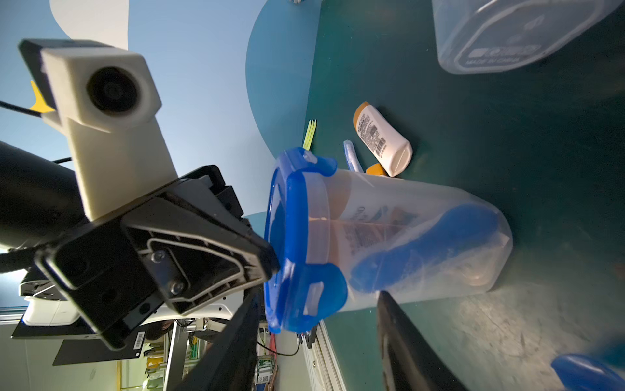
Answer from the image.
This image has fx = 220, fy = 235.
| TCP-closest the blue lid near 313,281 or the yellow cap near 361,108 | the blue lid |
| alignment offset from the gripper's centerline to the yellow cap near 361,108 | right 64 millimetres; up 39 millimetres |
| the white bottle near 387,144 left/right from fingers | right 77 millimetres |
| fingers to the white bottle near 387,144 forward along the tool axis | 162 millimetres |
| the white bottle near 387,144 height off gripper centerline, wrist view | up 18 millimetres |
